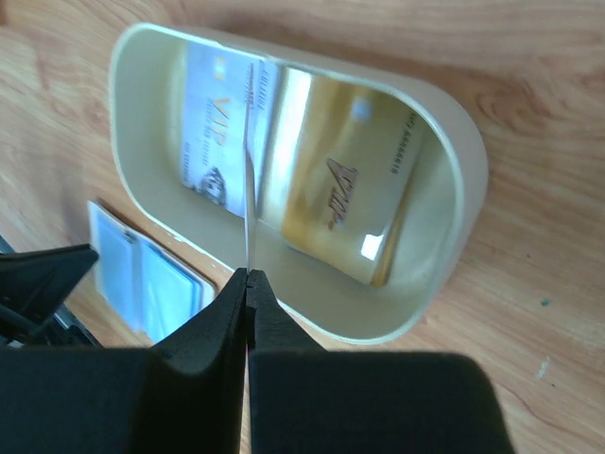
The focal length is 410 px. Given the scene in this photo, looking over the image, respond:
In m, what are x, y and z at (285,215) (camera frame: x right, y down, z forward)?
(-0.010, -0.006, 0.210)

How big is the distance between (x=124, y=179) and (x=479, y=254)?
0.19m

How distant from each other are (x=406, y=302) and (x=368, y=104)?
8.3 centimetres

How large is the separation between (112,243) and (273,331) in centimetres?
29.8

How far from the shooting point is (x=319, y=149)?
186 millimetres

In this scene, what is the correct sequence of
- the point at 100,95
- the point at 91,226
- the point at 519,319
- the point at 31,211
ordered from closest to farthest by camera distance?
the point at 519,319, the point at 100,95, the point at 91,226, the point at 31,211

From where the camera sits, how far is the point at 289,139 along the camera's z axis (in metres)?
0.19

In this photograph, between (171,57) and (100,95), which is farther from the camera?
(100,95)

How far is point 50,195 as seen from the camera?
410 millimetres

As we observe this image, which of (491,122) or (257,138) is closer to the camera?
(491,122)

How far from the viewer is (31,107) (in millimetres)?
377

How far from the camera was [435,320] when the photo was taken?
0.19 meters

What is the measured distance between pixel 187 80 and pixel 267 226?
3.63 inches

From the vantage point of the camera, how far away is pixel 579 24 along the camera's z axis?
131 mm

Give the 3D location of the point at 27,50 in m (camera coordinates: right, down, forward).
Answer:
(-0.250, -0.161, 0.346)

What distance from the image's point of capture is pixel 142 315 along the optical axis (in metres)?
0.35

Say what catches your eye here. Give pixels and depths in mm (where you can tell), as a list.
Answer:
- credit card (248, 170): 212 mm
- oval cream tray (457, 190)

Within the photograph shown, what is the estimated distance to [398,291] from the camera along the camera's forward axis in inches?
7.25
